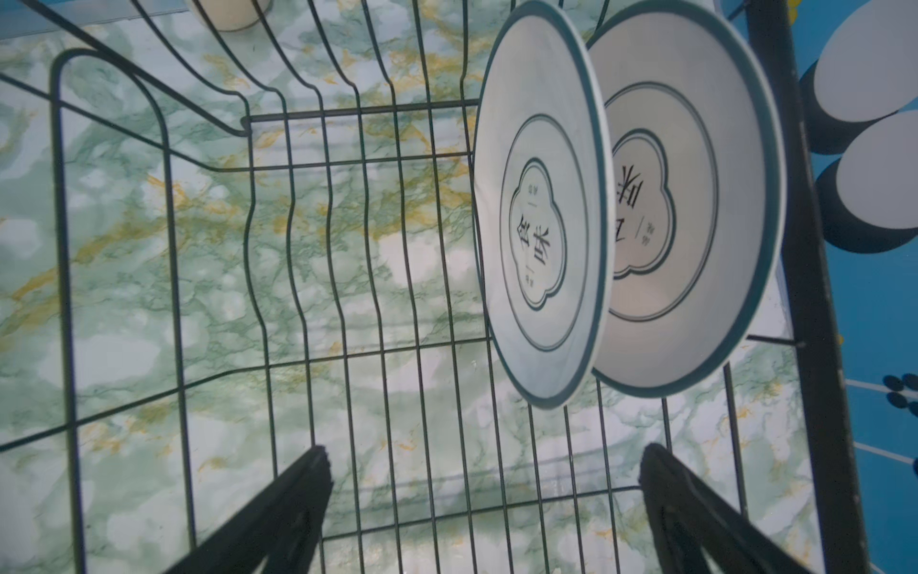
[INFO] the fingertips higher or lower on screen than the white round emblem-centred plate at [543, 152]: lower
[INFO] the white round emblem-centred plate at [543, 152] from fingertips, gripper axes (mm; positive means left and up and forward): (-29, 72, 92)
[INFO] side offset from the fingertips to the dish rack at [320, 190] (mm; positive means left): 128
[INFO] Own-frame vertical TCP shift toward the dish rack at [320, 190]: up
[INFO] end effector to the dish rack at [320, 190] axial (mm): 196
